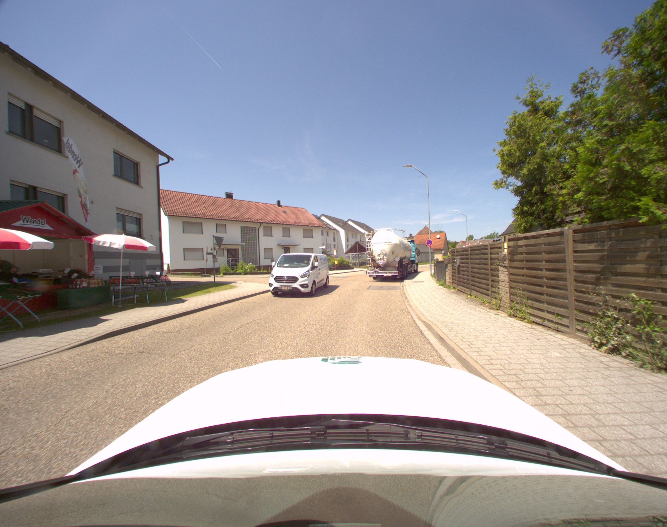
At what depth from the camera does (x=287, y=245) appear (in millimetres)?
32133

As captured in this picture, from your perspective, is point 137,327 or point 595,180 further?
point 137,327

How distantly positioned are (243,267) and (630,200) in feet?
90.3

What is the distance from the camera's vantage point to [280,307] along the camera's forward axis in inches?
326

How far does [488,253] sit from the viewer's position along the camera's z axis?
754cm

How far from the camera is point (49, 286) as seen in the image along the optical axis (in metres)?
7.00

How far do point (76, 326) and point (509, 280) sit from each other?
9888 mm

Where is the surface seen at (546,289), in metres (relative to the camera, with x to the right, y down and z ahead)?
(3.94, 0.50, 4.72)

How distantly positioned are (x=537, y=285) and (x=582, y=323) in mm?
1242

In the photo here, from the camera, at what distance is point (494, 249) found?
7140mm

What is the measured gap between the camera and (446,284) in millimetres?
12725

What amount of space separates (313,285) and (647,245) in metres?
9.81

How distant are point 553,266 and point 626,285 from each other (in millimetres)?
1273

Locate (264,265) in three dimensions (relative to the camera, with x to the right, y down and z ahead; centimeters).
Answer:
(-917, 39, 3129)

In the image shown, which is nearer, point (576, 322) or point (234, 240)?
point (576, 322)

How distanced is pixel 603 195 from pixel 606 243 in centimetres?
66

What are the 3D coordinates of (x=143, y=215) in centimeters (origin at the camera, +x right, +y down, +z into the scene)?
(-1070, -250, 1370)

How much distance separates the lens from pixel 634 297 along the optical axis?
124 inches

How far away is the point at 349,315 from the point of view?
7.18 metres

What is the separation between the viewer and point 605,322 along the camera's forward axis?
353cm

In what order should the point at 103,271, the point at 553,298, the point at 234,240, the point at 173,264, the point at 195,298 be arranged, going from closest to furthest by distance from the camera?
the point at 553,298 < the point at 195,298 < the point at 103,271 < the point at 173,264 < the point at 234,240

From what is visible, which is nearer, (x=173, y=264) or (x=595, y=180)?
(x=595, y=180)

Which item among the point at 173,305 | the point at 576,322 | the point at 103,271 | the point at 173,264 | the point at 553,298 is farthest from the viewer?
the point at 173,264
